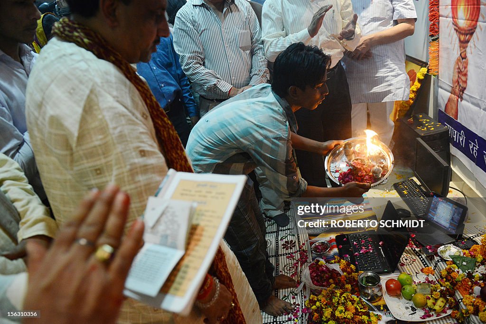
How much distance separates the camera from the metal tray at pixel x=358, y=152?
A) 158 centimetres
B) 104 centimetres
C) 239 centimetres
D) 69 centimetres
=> C
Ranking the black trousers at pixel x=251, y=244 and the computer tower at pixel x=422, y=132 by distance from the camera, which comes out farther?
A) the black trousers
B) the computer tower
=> B
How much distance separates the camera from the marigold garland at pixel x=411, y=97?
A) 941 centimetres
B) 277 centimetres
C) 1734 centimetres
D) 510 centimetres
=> B
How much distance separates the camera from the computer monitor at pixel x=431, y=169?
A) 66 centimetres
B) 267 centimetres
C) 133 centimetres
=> B
